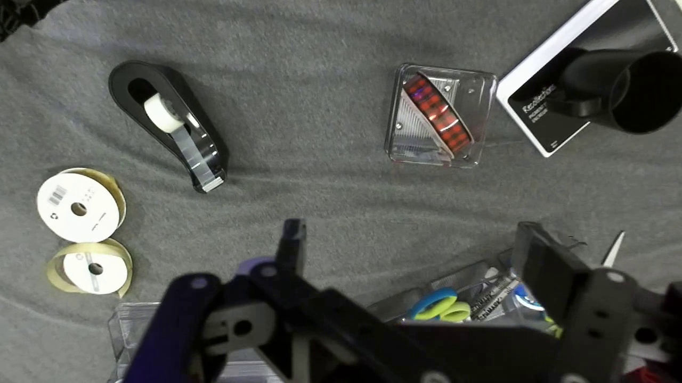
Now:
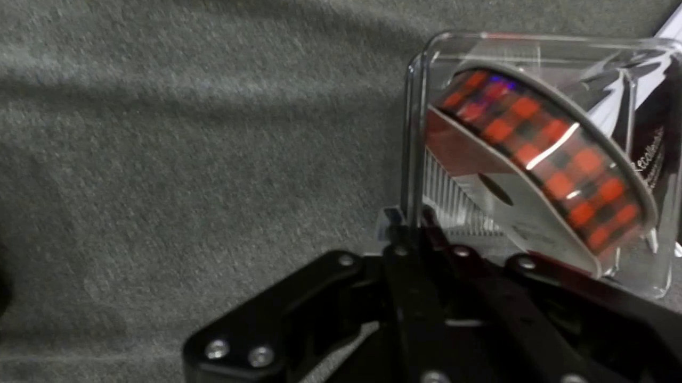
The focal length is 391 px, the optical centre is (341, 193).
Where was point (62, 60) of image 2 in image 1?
[242, 57]
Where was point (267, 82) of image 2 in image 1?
[328, 64]
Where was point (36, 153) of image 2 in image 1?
[234, 97]
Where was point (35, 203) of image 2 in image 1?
[235, 118]
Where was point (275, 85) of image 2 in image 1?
[332, 65]
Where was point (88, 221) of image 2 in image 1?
[254, 125]
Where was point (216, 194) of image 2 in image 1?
[304, 116]
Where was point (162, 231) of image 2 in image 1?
[283, 131]
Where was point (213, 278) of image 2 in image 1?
[303, 151]
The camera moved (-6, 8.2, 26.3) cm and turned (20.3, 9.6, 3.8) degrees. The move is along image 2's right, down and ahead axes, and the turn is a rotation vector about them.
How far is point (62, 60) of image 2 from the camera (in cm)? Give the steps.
Match in image 1: (242, 57)
Lens distortion: small
Without the rotation = (242, 57) rotated by (-20.3, -9.6, -3.8) degrees = (171, 206)
Disparity in y = 206 - 60 = 146 px
Pixels from centre = 206 - 193 = 13 px
Depth = (focal length * move down - pixels from centre * move ahead) / disparity = (391 * 8.2 - 13 * 26.3) / 146 = (3206.2 - 341.9) / 146 = 2864.3 / 146 = 19.6 cm
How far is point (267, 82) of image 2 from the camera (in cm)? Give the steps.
Match in image 1: (328, 64)
Lens distortion: small
Without the rotation = (328, 64) rotated by (-20.3, -9.6, -3.8) degrees = (259, 209)
Disparity in y = 209 - 82 = 127 px
Pixels from centre = 209 - 193 = 16 px
Depth = (focal length * move down - pixels from centre * move ahead) / disparity = (391 * 8.2 - 16 * 26.3) / 127 = (3206.2 - 420.8) / 127 = 2785.4 / 127 = 21.9 cm
